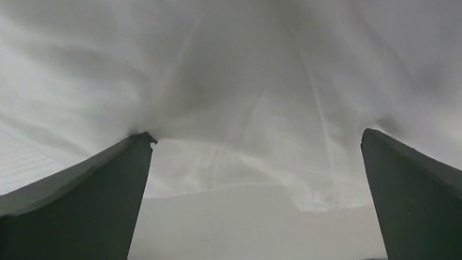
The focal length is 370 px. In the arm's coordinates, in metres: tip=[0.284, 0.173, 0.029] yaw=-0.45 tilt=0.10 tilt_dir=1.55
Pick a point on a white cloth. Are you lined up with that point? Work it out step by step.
White cloth: at (248, 16)
Where the gripper would land: (255, 128)
Offset right in the picture ≈ -0.002 m
Offset up in the picture ≈ 0.053 m
Picture right, in the arm's axes = (cos(yaw), sin(yaw)) = (cos(-0.45), sin(-0.45)) = (0.900, -0.435)
Picture up, in the arm's axes = (-sin(yaw), cos(yaw)) = (0.435, 0.900)
Move = offset right × picture right + offset up × picture up = -0.002 × (0.900, -0.435) + 0.053 × (0.435, 0.900) = (0.021, 0.049) m
New position = tip + move = (0.284, 0.173) + (0.021, 0.049) = (0.305, 0.222) m
Distance to move = √(0.021² + 0.049²) = 0.053 m
Lined up (within 0.02 m)? 0.053 ≥ 0.02, so no
